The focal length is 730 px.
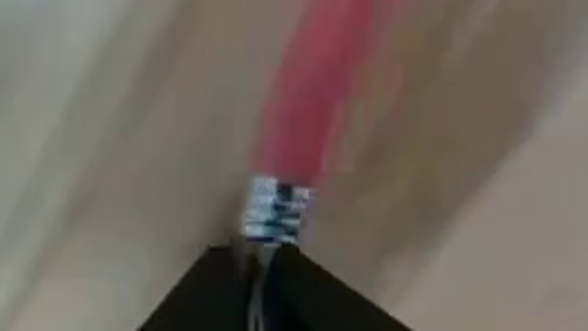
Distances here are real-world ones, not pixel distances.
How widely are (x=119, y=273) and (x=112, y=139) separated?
0.021 meters

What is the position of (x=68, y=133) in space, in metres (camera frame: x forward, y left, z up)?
(0.098, 0.032, 0.004)

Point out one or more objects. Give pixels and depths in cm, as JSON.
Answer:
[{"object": "fork", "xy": [340, 34], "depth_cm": 9.9}]

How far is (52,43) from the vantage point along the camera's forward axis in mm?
93

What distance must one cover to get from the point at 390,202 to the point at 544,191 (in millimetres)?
23

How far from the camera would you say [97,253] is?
0.343 feet

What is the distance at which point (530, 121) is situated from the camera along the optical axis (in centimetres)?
10.8

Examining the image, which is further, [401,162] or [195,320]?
[401,162]

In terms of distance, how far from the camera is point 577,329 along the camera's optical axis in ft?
0.402

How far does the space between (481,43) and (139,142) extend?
1.91 inches

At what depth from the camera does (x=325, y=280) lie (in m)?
0.094

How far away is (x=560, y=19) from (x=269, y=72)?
40mm

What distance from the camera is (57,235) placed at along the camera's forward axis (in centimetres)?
10.3

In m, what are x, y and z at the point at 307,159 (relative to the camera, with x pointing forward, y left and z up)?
(0.104, -0.001, 0.001)

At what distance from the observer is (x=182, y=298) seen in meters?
0.085

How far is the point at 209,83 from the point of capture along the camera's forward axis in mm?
98
